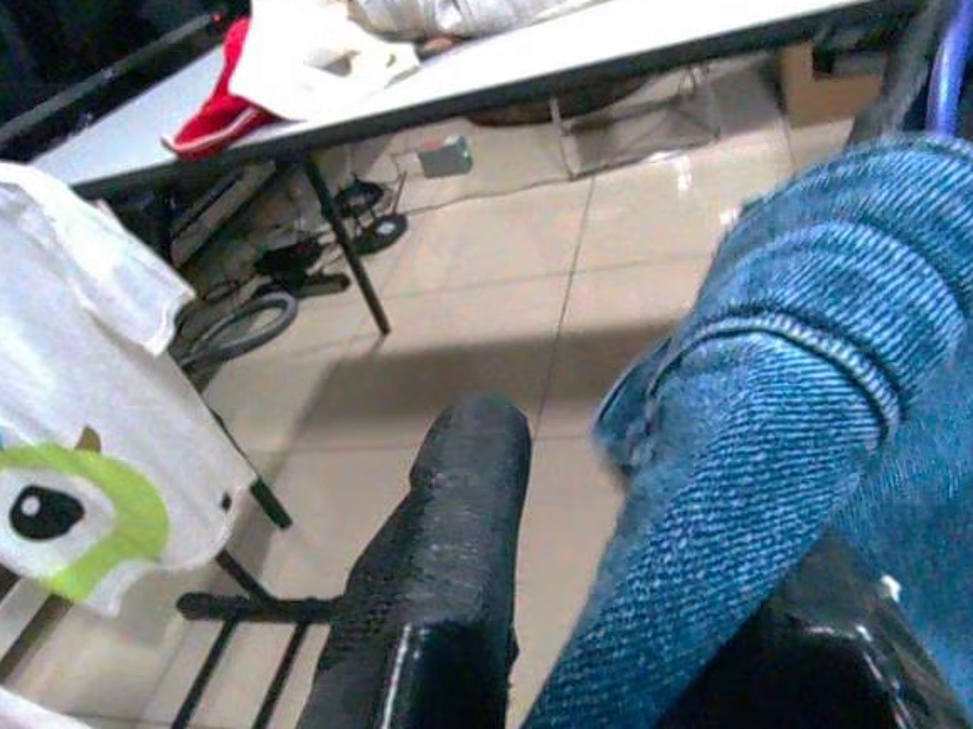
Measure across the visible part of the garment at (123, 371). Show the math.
Actual span ≈ 46.3 cm
Endpoints: (123, 229), (123, 593)
Apparent span = 593 − 229 = 364 px
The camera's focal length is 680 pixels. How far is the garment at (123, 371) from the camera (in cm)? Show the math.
Depth = focal length × actual span ÷ apparent span = 680 × 46.3 ÷ 364 = 86.5 cm
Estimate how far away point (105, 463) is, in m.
0.813
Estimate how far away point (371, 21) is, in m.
0.752
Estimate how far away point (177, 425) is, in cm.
88.4
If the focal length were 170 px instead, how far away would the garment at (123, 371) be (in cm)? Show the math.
Depth = focal length × actual span ÷ apparent span = 170 × 46.3 ÷ 364 = 21.6 cm
